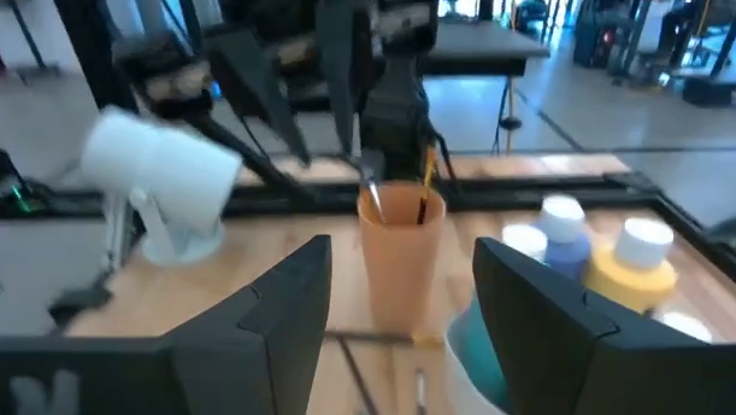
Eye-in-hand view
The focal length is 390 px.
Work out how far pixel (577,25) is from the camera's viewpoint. 450.1 cm
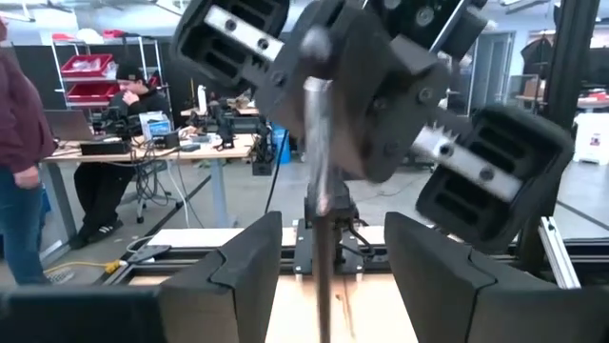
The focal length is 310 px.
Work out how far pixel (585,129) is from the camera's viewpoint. 358.6 cm
